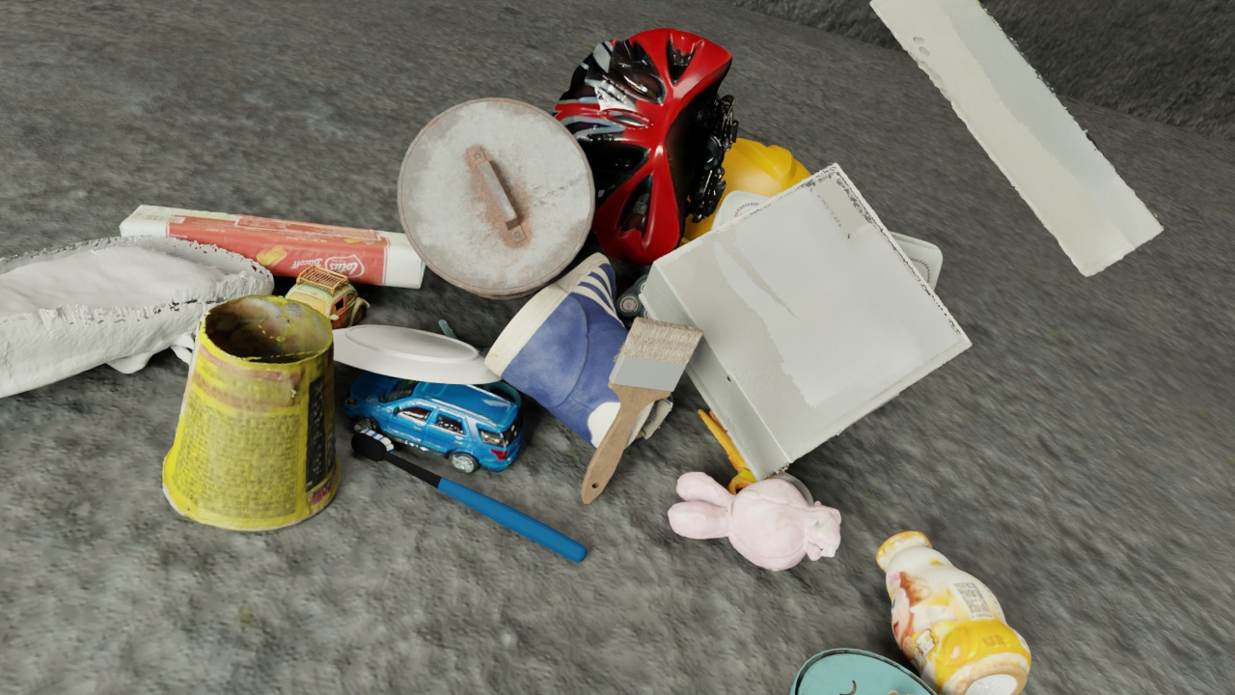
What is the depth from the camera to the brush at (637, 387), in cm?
54.9
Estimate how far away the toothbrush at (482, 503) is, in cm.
55.1
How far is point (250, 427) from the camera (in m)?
0.452
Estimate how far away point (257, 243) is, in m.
0.695
